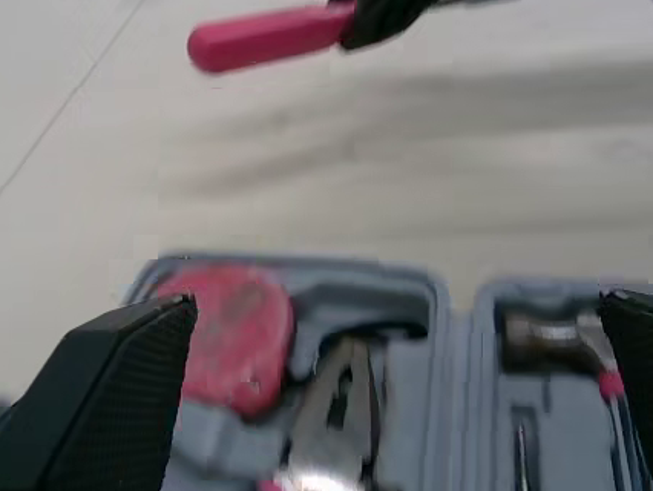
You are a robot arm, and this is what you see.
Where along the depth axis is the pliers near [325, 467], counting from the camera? approx. 18.1 centimeters
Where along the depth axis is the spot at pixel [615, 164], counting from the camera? approx. 28.8 centimeters
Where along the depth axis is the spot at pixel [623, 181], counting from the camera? approx. 27.8 centimeters
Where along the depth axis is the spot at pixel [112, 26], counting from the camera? approx. 53.6 centimeters
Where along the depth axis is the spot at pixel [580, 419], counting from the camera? approx. 18.3 centimeters
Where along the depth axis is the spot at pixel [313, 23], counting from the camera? approx. 25.8 centimeters
